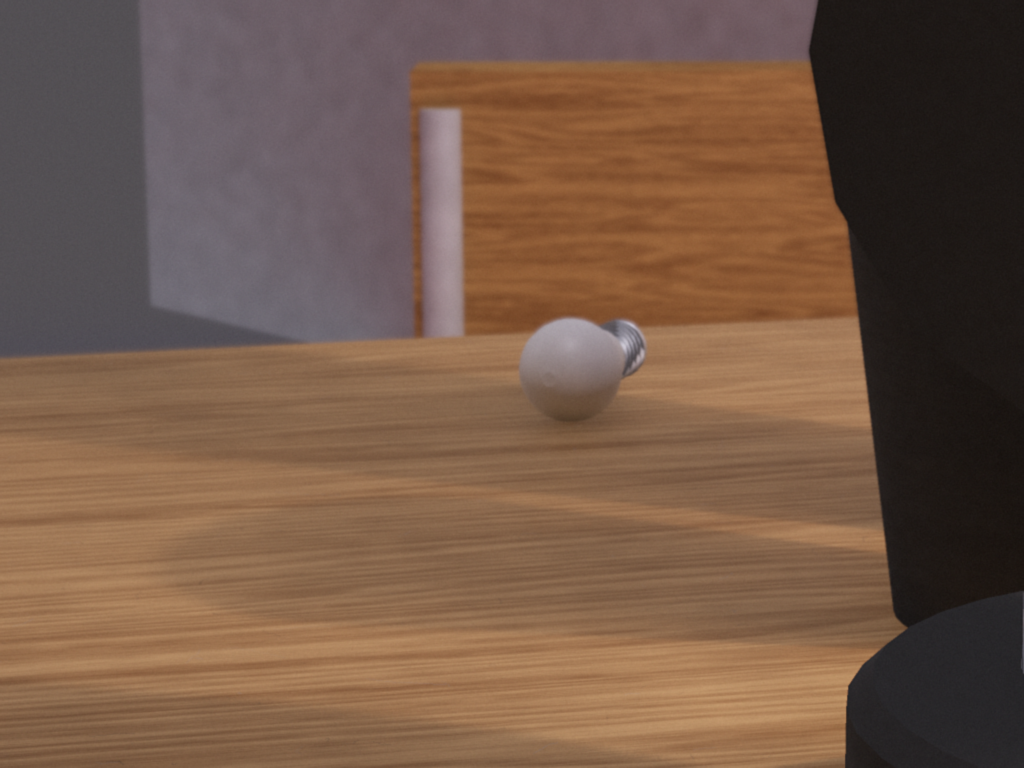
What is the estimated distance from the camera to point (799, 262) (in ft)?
5.968

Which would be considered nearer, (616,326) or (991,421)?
(991,421)

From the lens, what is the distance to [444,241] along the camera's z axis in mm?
1822

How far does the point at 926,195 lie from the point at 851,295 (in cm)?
145.5

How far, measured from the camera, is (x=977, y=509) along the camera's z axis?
535 millimetres

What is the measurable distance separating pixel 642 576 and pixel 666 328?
0.294 meters

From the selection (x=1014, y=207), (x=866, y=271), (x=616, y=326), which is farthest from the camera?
(x=616, y=326)

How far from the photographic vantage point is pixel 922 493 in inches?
21.41

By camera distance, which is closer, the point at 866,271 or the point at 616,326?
the point at 866,271

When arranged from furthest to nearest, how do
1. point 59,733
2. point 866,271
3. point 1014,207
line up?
point 866,271 → point 59,733 → point 1014,207

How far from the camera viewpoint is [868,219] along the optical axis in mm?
384

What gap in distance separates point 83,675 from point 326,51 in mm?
4659

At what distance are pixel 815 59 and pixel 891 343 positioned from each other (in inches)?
6.40

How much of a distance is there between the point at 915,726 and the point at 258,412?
0.398 metres

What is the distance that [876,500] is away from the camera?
66.4 cm

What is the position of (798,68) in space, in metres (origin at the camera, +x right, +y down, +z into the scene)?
(0.190, -0.209, 1.793)

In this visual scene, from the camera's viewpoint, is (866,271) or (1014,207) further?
(866,271)

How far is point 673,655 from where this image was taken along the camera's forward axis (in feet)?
1.786

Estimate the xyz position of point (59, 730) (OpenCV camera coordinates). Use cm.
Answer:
(-8.4, 6.4, 50.3)

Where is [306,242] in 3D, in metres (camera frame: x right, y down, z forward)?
(-0.400, -0.275, 5.273)

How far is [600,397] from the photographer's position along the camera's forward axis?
2.437 ft

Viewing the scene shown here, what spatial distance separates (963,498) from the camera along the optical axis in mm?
536

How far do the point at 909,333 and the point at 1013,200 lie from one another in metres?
0.169
